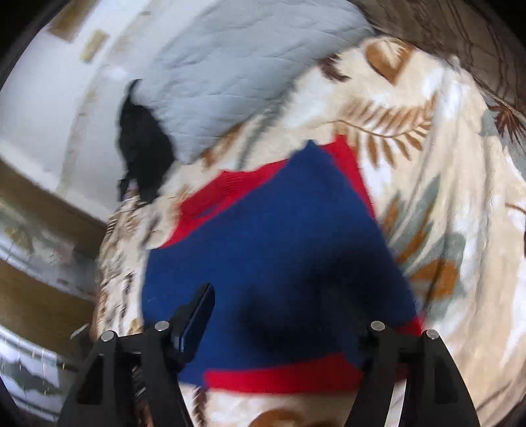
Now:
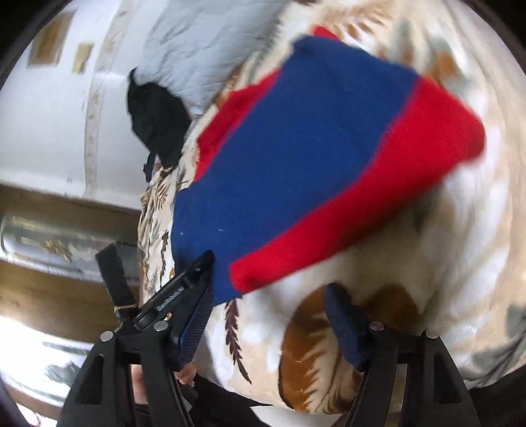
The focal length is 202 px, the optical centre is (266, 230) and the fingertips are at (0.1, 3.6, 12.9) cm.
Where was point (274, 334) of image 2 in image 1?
[241, 423]
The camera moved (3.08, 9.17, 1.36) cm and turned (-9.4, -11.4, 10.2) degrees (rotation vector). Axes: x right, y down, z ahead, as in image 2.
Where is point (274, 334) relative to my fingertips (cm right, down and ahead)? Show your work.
Match in image 1: (241, 423)
Lens distortion: large, but it has little effect on this depth
With the camera's turn undone = (241, 423) rotated by (9.4, 11.4, -10.2) degrees = (310, 367)
Disparity in x = 310 - 274 = 36 px
Pixels from centre = 310 - 266 = 44 px
Depth = (focal length * move right - pixels from centre * move ahead) / disparity = (202 * 3.08 - 44 * 1.36) / 36 = (622.16 - 59.84) / 36 = 562.32 / 36 = 15.6 cm
Right of the camera ≈ 0.7 cm
Down from the camera ≈ 8.8 cm
From the fingertips = (right, down, depth) - fingertips = (0.7, 8.8, 15.6) - (0.1, 3.6, 12.9) = (0.6, 5.2, 2.7) cm
If I closed now, would that point be between the fingertips? no
